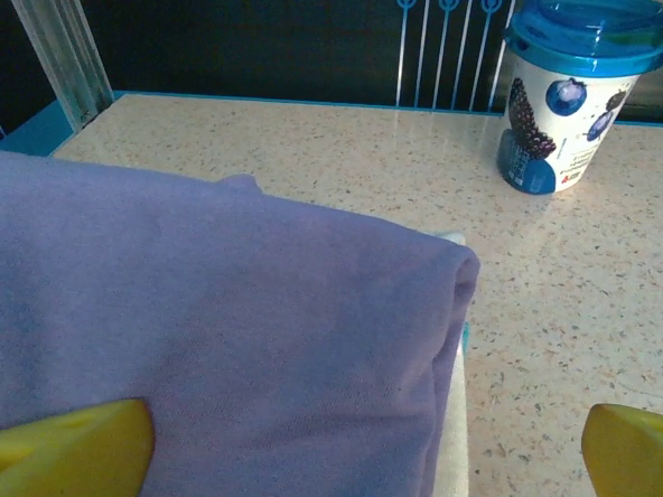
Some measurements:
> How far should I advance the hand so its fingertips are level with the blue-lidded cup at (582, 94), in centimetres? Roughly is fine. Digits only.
20
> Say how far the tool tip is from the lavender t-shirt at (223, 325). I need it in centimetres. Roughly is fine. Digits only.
4
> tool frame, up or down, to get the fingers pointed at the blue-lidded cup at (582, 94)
up
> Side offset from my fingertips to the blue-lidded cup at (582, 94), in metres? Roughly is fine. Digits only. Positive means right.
+0.13
